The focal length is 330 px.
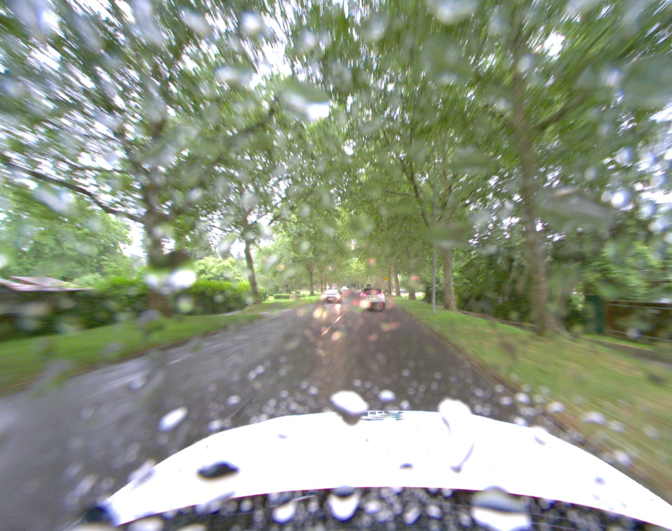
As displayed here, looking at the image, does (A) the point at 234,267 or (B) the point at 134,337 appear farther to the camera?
(A) the point at 234,267

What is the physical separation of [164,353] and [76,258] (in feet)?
168

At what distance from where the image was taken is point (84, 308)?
58.3 ft

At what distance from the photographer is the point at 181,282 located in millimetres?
26121

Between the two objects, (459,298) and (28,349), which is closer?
(28,349)

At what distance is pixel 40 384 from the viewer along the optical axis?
603 centimetres

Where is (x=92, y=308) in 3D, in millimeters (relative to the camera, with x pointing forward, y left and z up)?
(18425, 12334, -2238)

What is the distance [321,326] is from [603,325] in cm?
1336

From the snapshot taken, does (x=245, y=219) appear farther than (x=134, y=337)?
Yes

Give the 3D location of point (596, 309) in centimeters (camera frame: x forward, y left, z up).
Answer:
(1492, -1283, -212)

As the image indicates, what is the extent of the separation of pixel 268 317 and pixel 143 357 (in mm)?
9733

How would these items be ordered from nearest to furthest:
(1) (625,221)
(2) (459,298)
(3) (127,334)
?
(3) (127,334), (1) (625,221), (2) (459,298)

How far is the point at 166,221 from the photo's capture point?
1558 cm

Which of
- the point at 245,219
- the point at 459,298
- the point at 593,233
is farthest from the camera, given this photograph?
the point at 459,298

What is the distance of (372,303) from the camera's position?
21.0 metres

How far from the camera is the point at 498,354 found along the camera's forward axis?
6.33 metres

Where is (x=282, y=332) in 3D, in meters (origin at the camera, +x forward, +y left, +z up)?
(11.39, 1.75, -2.27)

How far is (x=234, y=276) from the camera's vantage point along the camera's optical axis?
154 feet

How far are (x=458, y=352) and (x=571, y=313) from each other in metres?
13.3

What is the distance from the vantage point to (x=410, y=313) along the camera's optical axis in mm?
18342

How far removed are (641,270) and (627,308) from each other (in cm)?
752

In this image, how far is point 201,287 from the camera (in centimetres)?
2800

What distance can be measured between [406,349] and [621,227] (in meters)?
17.8
